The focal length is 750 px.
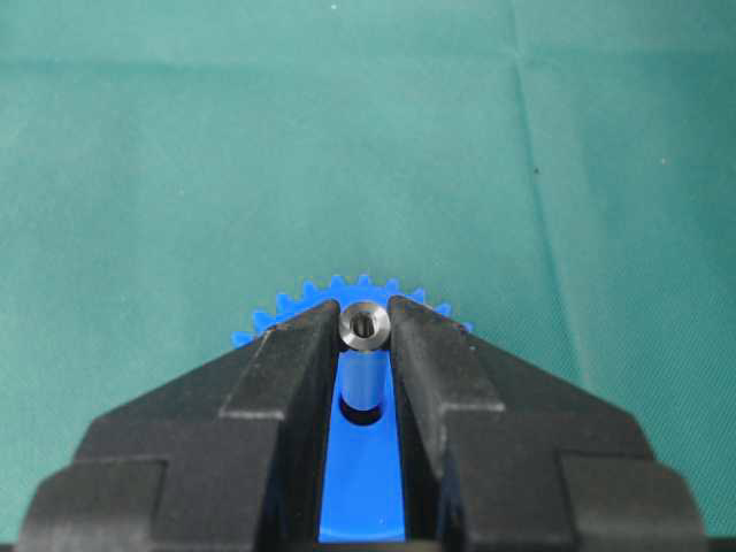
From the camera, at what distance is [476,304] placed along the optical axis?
0.244 metres

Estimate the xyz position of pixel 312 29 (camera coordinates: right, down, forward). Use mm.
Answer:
(-19, -98, 283)

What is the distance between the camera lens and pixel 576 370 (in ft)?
0.778

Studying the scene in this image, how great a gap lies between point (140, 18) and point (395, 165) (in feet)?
0.371

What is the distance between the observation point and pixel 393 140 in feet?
0.873

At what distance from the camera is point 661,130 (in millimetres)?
272

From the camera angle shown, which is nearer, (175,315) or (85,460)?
(85,460)

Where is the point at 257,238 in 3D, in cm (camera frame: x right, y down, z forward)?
(-3.5, -1.6, 24.9)

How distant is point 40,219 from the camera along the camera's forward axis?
0.249 meters

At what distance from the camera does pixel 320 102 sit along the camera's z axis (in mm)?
271

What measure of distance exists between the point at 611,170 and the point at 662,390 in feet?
0.261

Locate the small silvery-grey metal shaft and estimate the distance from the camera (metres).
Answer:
(365,323), 0.161 metres

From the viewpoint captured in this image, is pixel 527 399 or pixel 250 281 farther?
pixel 250 281

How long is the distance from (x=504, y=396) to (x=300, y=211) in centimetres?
16.9

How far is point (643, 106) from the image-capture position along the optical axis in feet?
0.906

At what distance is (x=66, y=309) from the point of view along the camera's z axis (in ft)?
0.779

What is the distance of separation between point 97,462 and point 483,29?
0.250 metres
